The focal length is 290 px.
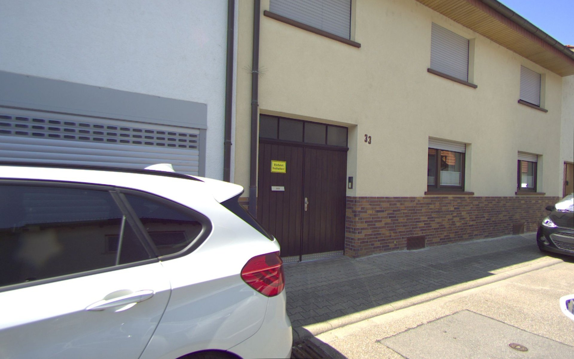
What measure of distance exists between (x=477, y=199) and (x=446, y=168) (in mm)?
1120

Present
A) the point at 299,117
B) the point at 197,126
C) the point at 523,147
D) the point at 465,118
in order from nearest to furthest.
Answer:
the point at 197,126 < the point at 299,117 < the point at 465,118 < the point at 523,147

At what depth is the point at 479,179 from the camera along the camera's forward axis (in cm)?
832

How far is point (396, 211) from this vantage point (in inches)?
255

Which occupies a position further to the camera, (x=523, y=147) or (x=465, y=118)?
(x=523, y=147)

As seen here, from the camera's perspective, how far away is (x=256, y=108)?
480 centimetres

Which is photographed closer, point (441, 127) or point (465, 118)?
point (441, 127)

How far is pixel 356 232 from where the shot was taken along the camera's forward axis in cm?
586

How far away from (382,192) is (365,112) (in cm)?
165

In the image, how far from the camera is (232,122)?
14.8 ft

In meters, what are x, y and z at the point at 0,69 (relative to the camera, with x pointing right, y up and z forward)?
(-3.06, 1.14, 3.12)

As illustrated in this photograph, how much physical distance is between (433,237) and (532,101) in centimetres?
693

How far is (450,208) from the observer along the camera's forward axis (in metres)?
7.55

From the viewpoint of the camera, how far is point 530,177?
1040 centimetres

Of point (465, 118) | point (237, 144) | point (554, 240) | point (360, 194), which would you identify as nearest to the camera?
point (237, 144)

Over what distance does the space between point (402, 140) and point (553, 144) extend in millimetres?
8458

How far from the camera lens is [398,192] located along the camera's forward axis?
21.4ft

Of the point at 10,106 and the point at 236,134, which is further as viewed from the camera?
the point at 236,134

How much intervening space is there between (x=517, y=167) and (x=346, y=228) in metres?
8.62

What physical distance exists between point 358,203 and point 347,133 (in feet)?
4.59

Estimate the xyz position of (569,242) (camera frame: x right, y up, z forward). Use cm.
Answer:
(592, -124, 622)

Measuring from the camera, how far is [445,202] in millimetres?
7421

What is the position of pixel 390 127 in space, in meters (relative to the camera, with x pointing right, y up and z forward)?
(2.20, 1.13, 6.37)
